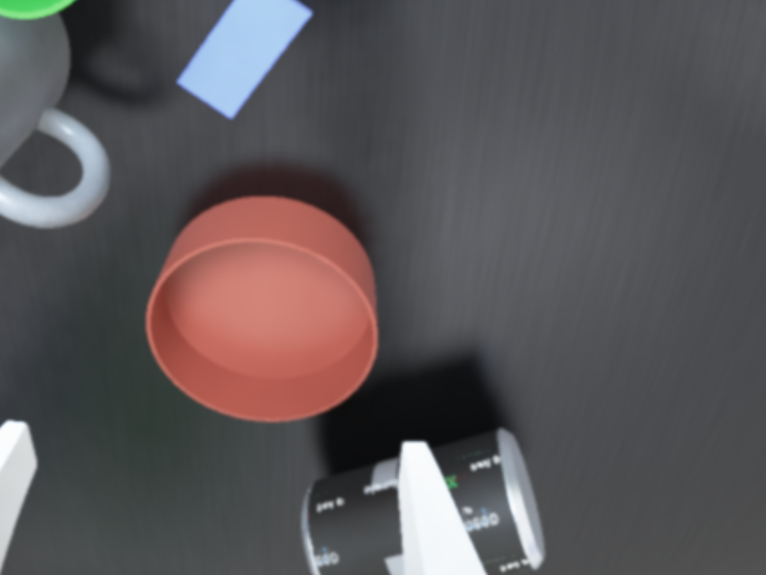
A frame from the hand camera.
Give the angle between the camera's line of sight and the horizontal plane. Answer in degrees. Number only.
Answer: 55
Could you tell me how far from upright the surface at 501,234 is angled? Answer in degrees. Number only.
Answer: 90
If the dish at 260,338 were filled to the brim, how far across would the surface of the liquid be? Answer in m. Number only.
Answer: 0.094
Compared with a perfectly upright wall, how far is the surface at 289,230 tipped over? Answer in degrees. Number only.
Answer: 1
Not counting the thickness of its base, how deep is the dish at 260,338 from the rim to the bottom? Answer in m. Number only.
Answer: 0.027
